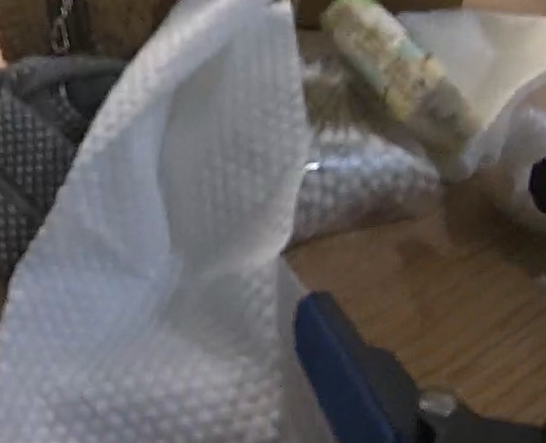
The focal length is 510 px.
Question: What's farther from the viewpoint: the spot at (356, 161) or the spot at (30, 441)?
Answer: the spot at (356, 161)

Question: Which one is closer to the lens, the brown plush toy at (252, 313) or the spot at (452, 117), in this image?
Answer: brown plush toy not found

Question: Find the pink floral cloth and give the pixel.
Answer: no pink floral cloth visible

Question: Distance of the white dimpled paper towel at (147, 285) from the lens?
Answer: about 0.134 meters

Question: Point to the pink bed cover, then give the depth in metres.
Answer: no pink bed cover in view

